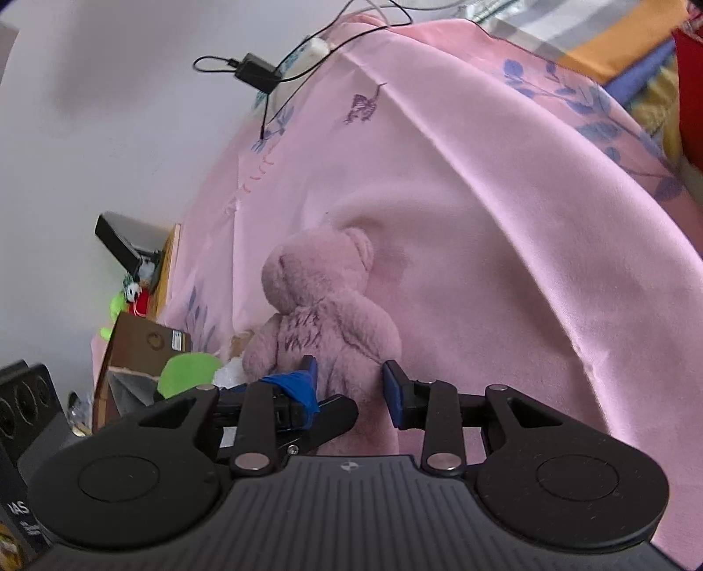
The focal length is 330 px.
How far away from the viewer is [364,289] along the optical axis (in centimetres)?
18.8

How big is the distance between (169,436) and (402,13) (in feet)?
2.025

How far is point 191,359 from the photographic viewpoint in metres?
0.242

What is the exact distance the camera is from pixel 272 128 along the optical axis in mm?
443

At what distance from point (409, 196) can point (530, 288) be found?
0.100 m

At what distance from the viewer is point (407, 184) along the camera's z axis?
20.2cm

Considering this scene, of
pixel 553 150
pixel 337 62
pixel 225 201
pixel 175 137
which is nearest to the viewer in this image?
pixel 553 150

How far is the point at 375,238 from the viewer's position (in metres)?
0.209

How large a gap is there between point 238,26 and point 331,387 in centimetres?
59.7

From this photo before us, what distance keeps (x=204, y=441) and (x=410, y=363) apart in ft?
0.372

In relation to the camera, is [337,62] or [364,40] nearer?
[364,40]

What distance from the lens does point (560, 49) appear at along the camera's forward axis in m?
0.230

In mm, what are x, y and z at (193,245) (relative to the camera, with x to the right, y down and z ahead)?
(-280, -77, 532)

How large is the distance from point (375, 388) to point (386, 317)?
3.7 cm

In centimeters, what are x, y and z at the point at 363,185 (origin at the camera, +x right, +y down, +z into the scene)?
(0.9, -7.7, 23.7)

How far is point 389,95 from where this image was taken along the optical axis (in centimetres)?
25.1

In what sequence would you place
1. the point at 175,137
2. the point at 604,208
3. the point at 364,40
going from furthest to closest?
the point at 175,137 → the point at 364,40 → the point at 604,208

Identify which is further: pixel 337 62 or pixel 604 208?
pixel 337 62

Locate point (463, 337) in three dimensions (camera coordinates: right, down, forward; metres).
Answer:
(0.052, 0.023, 0.145)

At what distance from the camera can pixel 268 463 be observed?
0.060 m

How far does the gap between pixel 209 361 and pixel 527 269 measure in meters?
0.239

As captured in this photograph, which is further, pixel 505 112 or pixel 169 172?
pixel 169 172

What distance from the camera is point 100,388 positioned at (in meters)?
0.469
